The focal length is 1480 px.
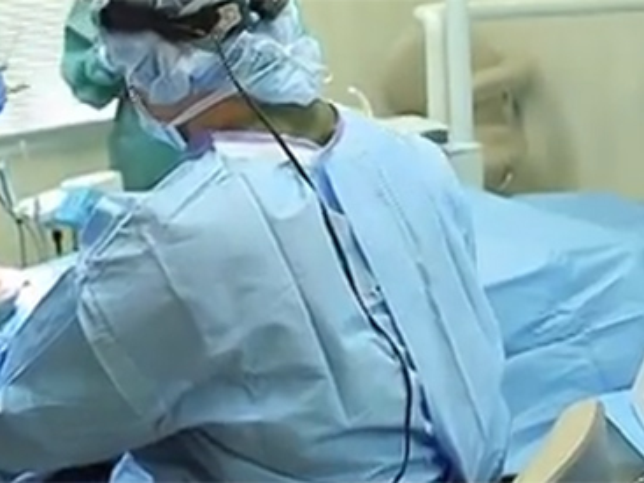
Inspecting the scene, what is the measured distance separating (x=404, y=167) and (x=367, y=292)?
0.17 m

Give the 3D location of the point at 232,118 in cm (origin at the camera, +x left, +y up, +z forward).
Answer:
(9, 13, 153)

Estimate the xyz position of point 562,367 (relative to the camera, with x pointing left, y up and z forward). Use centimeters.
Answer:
(-35, -18, 219)

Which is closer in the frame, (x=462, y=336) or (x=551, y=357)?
(x=462, y=336)

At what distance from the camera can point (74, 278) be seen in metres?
1.42

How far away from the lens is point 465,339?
1.62 meters

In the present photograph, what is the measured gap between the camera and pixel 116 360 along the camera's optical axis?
1.40m

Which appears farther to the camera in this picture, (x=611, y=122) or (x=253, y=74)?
(x=611, y=122)

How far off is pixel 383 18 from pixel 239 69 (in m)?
1.97

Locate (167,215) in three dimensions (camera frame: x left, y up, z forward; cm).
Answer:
(14, 2, 138)

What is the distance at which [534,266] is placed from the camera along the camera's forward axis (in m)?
2.25

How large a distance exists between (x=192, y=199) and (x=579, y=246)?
1057mm

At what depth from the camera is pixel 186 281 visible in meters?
1.38

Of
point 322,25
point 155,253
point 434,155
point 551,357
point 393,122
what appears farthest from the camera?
point 322,25

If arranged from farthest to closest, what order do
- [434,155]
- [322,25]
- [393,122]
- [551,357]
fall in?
[322,25]
[393,122]
[551,357]
[434,155]

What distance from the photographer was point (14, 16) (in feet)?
10.3

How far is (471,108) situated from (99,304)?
1564 mm

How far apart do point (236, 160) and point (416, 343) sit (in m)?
0.27

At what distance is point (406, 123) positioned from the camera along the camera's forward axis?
2.74m

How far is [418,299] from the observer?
1.55 m

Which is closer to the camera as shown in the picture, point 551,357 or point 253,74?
point 253,74

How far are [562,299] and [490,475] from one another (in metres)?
0.60

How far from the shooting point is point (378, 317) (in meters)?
1.50
